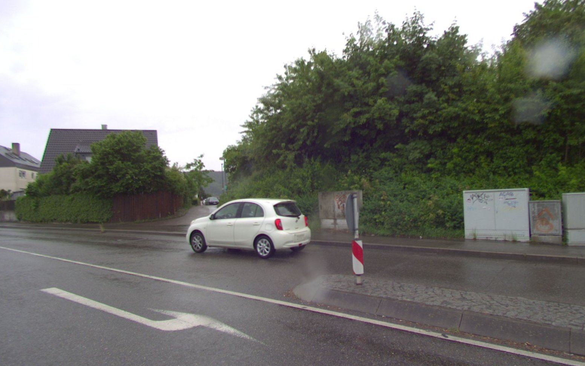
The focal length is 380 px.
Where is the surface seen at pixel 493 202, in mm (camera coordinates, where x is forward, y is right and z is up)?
(11496, 6229, -593)

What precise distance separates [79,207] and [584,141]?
2598 centimetres

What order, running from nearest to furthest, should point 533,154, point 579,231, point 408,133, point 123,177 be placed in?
point 579,231, point 533,154, point 408,133, point 123,177

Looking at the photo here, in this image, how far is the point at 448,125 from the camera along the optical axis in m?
15.1

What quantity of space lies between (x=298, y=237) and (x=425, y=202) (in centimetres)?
677

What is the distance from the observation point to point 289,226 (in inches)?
357

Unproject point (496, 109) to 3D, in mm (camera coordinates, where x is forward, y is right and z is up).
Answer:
(14458, 7865, 2736)

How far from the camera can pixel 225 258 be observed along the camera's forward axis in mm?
10039

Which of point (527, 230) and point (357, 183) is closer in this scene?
point (527, 230)

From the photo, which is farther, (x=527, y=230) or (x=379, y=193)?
(x=379, y=193)

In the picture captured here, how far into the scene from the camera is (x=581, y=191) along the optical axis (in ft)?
40.7

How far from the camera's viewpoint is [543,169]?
533 inches

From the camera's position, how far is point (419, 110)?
15.5 m

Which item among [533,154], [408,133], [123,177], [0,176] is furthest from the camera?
[0,176]

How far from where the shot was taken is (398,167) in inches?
633

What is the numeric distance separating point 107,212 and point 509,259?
2165cm

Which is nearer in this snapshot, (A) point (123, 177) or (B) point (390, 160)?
(B) point (390, 160)

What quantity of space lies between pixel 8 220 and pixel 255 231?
3122cm

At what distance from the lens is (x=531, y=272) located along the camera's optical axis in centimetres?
1081

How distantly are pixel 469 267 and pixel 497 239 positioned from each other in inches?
49.2

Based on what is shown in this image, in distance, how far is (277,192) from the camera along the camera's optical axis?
63.6 feet

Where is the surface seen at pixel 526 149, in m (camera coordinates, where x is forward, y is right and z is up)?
(13.97, 8.78, 1.21)

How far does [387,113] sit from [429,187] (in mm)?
3503
